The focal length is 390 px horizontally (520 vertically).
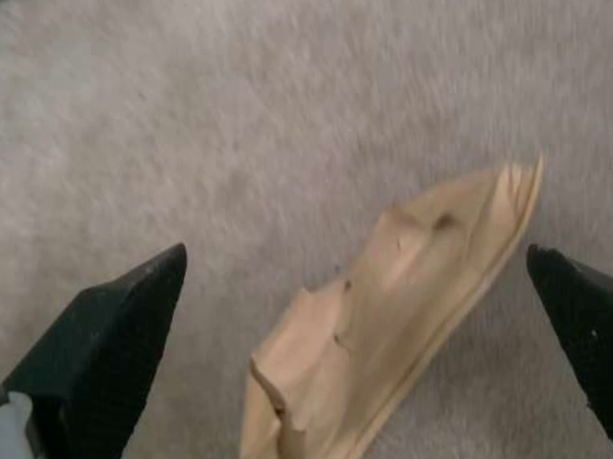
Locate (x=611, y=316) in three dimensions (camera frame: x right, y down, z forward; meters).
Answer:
(0.068, 0.015, 0.083)

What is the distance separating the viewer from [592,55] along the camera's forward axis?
227 millimetres

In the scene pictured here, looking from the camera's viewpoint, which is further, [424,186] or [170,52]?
[170,52]

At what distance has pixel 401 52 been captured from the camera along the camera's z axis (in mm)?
264

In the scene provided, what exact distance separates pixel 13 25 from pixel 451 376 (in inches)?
18.27

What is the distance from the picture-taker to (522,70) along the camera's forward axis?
235 millimetres

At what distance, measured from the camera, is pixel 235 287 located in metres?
0.24

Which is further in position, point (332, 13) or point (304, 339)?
point (332, 13)

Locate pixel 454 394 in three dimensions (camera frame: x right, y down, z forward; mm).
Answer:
(77, 64, 196)

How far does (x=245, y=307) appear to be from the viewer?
23.7 centimetres

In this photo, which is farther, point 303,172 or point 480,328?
point 303,172

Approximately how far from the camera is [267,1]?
31.6 centimetres

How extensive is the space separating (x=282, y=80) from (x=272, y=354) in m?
0.15

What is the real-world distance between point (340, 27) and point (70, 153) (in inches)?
8.83

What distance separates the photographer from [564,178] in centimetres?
20.8

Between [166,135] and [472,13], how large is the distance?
226 mm

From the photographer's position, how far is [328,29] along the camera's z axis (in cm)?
28.9

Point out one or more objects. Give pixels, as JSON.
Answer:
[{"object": "scrap", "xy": [384, 316]}]
